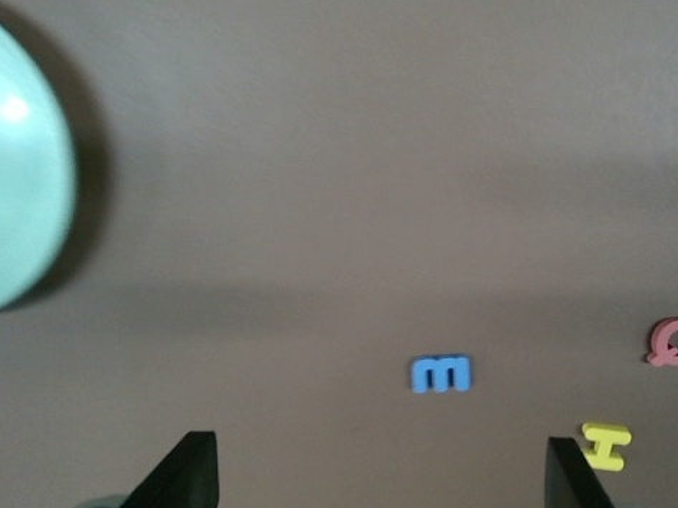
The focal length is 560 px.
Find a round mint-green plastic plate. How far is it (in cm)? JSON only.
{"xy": [12, 137], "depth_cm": 32.9}
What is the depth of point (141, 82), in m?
0.33
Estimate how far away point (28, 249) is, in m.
0.34
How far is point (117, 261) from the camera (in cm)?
35.4
